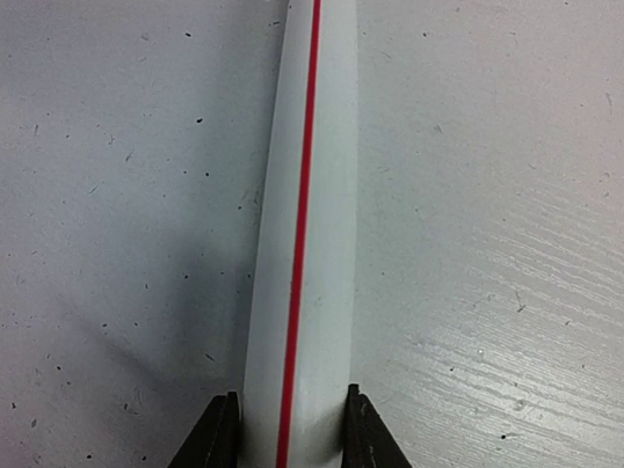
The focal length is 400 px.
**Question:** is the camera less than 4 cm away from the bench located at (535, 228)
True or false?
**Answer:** False.

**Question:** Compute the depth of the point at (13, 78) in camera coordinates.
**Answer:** It's about 16.4 cm away.

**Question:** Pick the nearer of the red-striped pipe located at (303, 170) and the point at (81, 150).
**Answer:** The red-striped pipe located at (303, 170) is nearer the lens.

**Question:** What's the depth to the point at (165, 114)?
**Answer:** The camera is 13.8 cm from the point at (165, 114).

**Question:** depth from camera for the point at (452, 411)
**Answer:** Roughly 9.7 cm.

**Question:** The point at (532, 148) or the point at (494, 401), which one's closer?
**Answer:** The point at (494, 401) is closest.

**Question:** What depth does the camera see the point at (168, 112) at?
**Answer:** About 13.8 cm from the camera.

